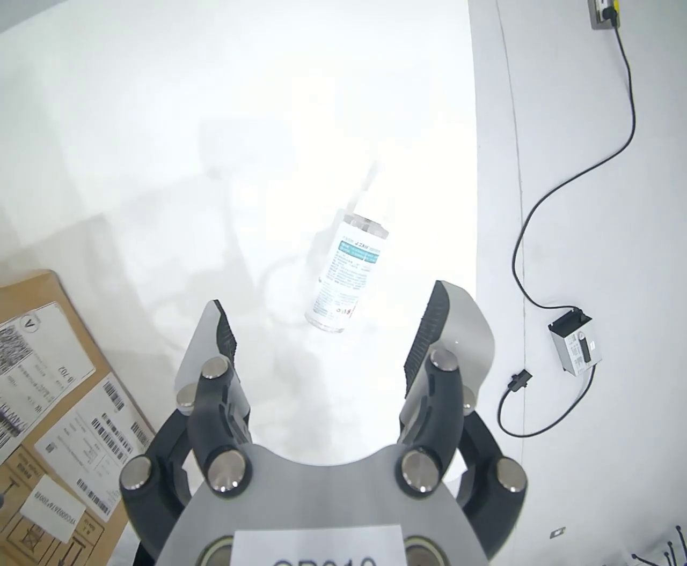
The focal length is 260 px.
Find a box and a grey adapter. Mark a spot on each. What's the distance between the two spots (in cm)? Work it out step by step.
Box: pixel (53, 375), depth ≈ 19.6 cm
Grey adapter: pixel (575, 343), depth ≈ 94.5 cm
Difference across the image ≈ 116.2 cm
Depth difference = 94.5 − 19.6 = 74.9 cm
Distance = √(difference across the image² + depth difference²) = √(116.2² + 74.9²) = 138.2 cm
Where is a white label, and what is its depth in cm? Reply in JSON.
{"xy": [349, 274], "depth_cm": 20.3}
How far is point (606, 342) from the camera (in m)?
1.023
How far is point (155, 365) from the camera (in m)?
0.263
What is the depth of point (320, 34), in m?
0.181
